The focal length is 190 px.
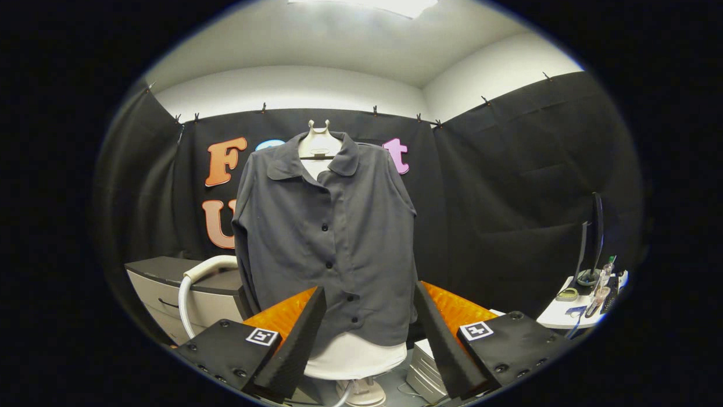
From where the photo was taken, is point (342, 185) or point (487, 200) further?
point (487, 200)

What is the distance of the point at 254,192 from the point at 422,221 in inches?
43.26

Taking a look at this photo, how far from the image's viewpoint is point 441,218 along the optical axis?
1312mm

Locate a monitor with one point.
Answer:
[593,237]

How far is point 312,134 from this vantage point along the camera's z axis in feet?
1.76

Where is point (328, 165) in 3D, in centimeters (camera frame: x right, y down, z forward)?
(-8.7, -11.6, 49.0)

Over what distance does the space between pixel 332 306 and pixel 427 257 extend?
3.313 ft

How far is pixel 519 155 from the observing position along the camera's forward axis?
82.6cm

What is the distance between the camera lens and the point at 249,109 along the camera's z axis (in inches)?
45.05

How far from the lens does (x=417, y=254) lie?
3.981ft

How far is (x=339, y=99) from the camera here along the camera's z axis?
1.44 meters

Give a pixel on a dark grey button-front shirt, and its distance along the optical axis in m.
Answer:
[326, 237], 0.433 m

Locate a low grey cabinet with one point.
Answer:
[166, 278]

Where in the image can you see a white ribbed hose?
(184, 301)

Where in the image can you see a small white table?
(564, 316)

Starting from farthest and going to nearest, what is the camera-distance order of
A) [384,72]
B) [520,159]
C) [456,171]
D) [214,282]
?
[384,72] → [456,171] → [520,159] → [214,282]

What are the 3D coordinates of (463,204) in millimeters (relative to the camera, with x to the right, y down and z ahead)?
(733, 2, 1235)

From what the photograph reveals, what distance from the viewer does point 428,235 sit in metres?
1.26

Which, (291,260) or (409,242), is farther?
(409,242)

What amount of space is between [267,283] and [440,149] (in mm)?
1551

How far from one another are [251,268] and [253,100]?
1545 mm

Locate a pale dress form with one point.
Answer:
(352, 356)

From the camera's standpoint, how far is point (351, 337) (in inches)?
15.00
